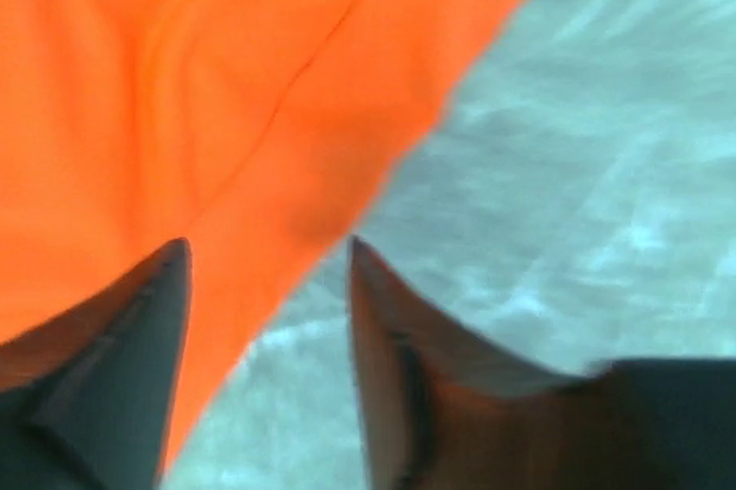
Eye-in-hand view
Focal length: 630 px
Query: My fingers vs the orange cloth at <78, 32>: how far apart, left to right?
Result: left: 6.2 cm
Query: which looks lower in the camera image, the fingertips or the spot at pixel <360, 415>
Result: the spot at pixel <360, 415>
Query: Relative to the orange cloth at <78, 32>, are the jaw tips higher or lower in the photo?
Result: lower
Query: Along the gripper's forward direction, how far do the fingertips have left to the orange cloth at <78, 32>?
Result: 8.2 cm
